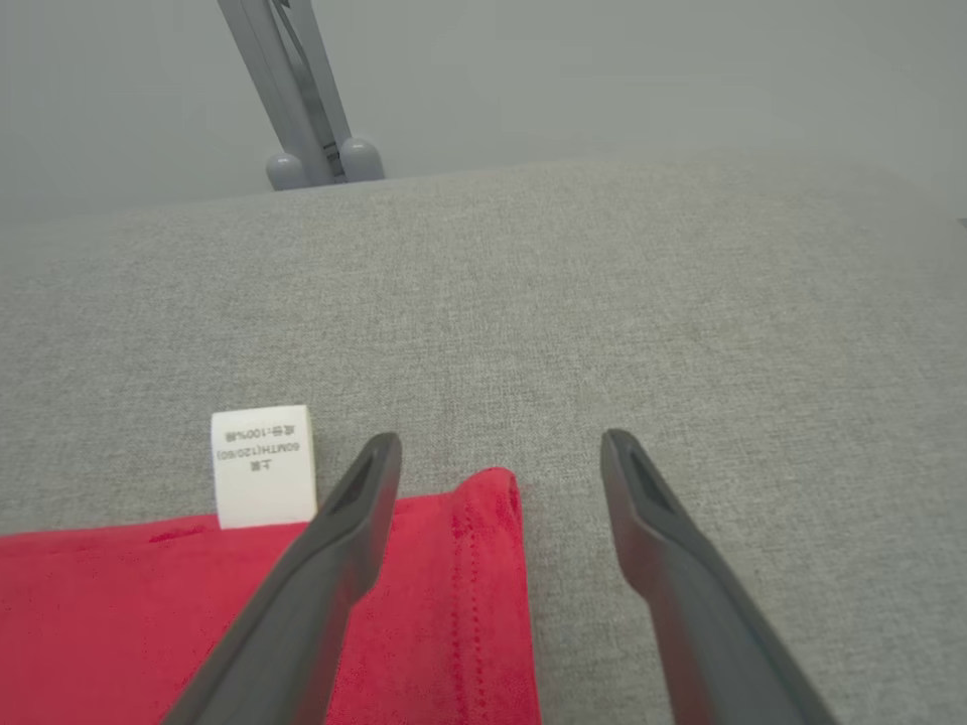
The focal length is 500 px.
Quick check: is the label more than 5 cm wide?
no
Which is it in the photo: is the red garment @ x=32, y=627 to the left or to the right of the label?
left
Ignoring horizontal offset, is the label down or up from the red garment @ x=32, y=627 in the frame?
up
